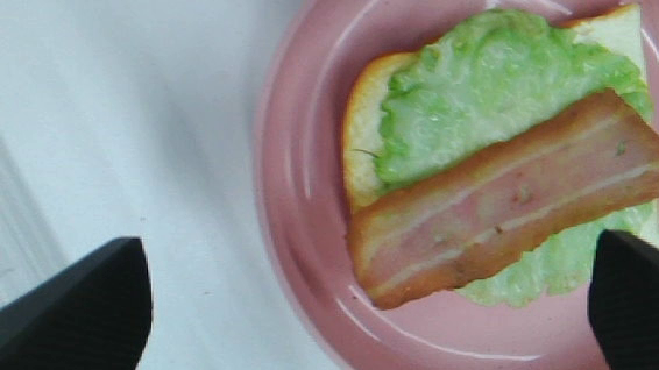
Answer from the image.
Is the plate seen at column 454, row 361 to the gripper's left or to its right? right
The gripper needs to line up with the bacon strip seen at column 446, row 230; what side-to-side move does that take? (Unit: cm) right by 3.0
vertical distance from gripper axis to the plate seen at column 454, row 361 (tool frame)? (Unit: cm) down by 11.1
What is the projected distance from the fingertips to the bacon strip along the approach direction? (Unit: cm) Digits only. 8.7
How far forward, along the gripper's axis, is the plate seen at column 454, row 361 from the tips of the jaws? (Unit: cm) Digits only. 9.3
